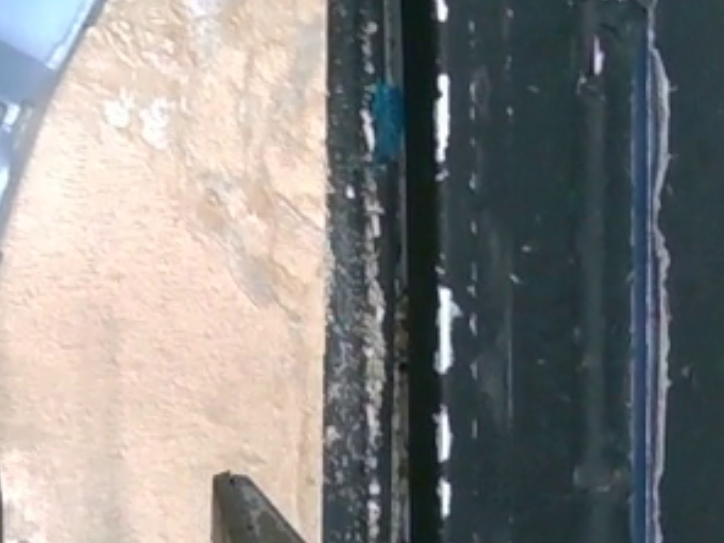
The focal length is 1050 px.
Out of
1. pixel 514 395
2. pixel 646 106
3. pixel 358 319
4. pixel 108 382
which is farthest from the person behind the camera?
pixel 646 106

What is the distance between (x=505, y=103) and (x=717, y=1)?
0.07 metres

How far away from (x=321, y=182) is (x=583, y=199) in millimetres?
70

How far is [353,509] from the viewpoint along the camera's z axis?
0.735 feet

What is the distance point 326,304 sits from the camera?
22.0 centimetres

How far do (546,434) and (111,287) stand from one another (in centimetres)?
11.3

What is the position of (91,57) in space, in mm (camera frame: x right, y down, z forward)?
(-49, -39, 187)

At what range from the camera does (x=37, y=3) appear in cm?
17.2

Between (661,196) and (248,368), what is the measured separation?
4.64 inches

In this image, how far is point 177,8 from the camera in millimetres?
198

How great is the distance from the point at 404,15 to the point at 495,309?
2.63 inches

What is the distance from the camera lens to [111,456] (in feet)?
0.62

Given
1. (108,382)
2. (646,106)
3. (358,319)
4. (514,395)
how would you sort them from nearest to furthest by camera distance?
(108,382) → (358,319) → (514,395) → (646,106)

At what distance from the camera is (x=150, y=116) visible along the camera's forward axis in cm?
19.4

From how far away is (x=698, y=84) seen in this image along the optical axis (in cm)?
27.8

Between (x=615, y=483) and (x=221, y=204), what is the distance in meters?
0.12

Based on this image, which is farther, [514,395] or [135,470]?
[514,395]

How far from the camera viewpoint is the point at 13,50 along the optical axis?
0.17 meters

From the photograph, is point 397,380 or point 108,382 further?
point 397,380

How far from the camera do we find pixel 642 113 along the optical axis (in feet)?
0.88

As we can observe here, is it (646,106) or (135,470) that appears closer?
(135,470)

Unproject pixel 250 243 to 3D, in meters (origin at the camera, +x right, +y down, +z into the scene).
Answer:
(-0.023, -0.005, 0.208)

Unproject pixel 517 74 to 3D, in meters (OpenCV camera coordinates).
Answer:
(0.033, -0.043, 0.246)
